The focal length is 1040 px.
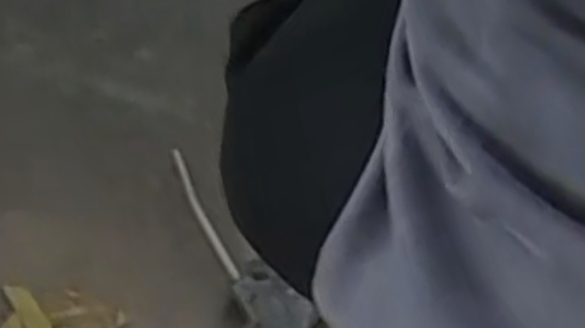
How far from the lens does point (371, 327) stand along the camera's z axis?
29.1cm

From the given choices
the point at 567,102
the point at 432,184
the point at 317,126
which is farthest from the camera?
the point at 317,126

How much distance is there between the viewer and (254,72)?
13.78 inches

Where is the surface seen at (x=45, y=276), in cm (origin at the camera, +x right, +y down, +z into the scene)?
(-16.0, 7.3, 66.6)

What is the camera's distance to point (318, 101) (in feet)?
1.258

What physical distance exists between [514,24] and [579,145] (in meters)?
0.032

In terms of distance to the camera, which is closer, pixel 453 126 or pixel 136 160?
pixel 453 126

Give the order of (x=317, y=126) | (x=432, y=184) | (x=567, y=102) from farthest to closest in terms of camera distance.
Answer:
1. (x=317, y=126)
2. (x=432, y=184)
3. (x=567, y=102)

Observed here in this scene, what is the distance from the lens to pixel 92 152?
683mm

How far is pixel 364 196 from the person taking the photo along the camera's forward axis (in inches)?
11.58

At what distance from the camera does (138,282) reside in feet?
2.203

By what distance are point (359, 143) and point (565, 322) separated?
17.8 cm

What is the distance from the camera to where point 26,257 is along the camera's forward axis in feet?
2.181

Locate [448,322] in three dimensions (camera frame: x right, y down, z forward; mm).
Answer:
(41, 41, 274)

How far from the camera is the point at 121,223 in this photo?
2.217ft

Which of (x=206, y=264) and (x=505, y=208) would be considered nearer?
(x=505, y=208)

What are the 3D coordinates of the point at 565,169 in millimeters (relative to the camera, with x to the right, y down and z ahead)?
(65, 1, 252)

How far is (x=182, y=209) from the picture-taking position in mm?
714

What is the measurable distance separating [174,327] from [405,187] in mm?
419

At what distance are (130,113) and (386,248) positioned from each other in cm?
45.7

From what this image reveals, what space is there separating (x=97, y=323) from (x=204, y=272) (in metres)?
0.082

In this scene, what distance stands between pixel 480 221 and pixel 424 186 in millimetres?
24

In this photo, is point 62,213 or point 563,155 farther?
point 62,213
